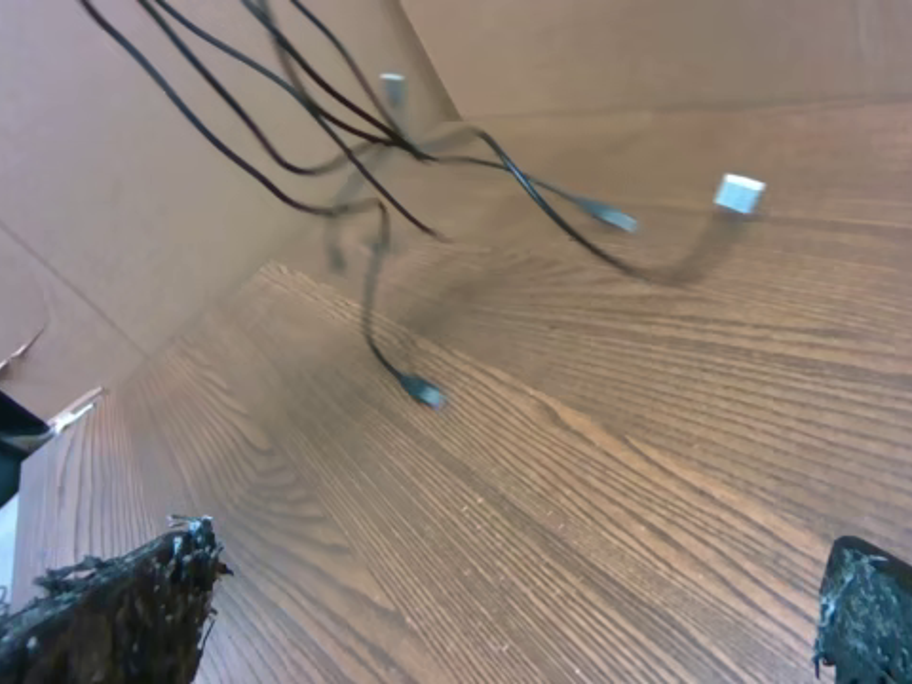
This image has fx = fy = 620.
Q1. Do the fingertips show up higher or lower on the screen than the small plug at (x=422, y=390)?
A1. The fingertips are lower in the picture.

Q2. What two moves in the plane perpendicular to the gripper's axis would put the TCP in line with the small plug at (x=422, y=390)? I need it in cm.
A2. Shift 9 cm left and 18 cm down.

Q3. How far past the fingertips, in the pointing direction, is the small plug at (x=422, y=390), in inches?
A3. About 15 in, forward only.

